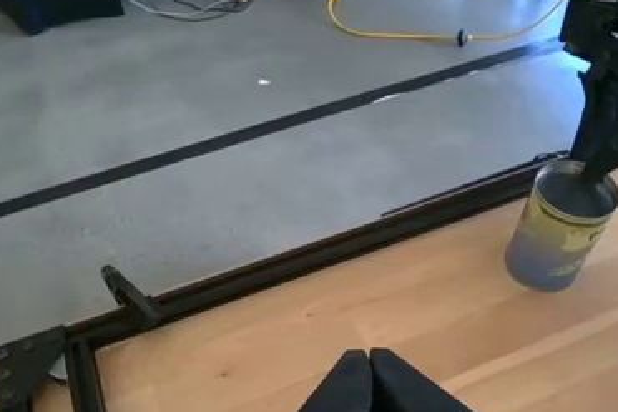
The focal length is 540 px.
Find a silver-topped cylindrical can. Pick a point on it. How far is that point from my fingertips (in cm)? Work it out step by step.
Where the fingertips would meet: at (361, 373), depth ≈ 11.0 cm
Silver-topped cylindrical can: at (570, 206), depth ≈ 43.0 cm
Ahead = object depth − fingertip depth = 43.0 − 11.0 = 32.0 cm
Right of the fingertips ≈ 19.8 cm
Down from the fingertips ≈ -7.7 cm
Straight-line distance = √(ahead² + right² + down²) = √(32.0² + 19.8² + (-7.7)²) = 38.4 cm
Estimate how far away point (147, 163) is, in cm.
188.5
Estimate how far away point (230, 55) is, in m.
2.296
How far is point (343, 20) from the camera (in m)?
2.439
